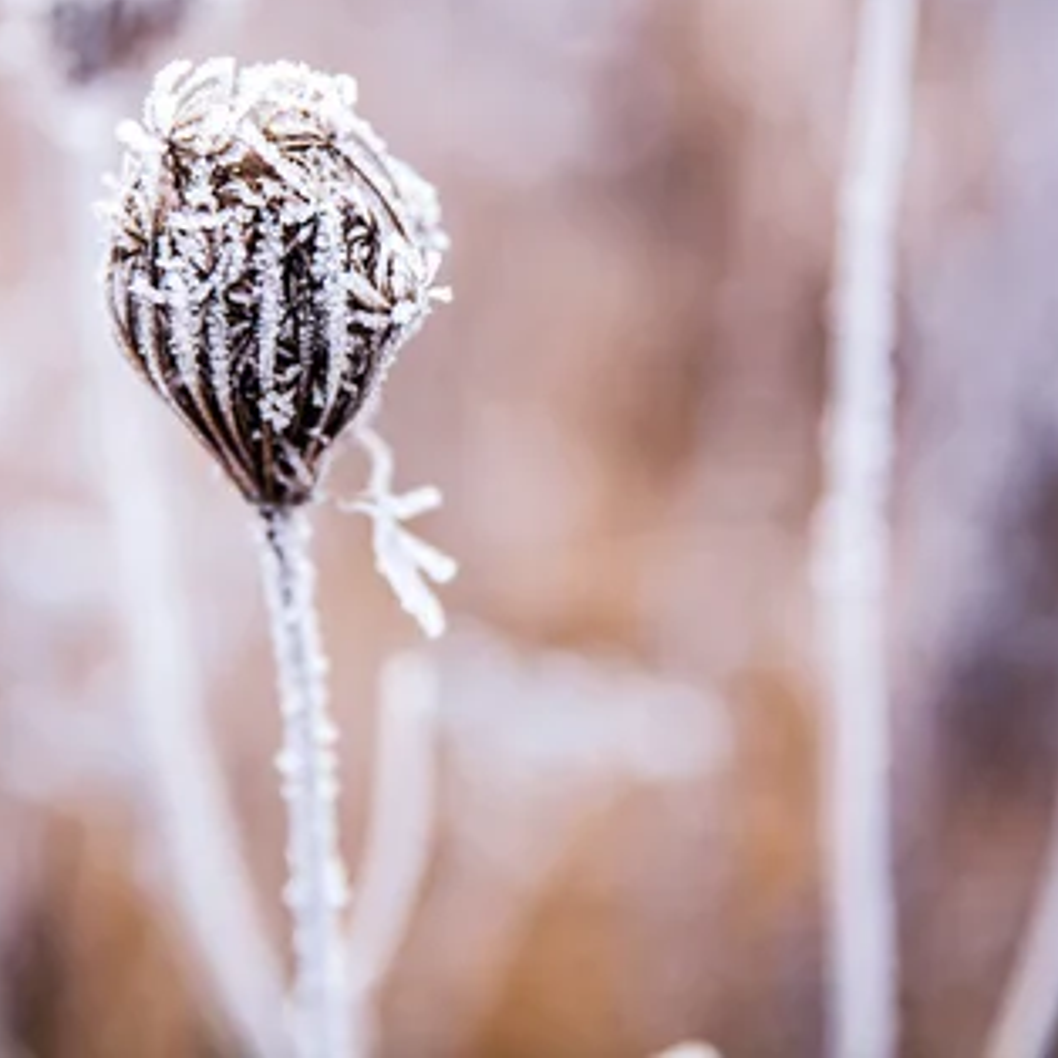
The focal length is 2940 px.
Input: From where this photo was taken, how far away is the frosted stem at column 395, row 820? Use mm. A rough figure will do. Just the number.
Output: 340
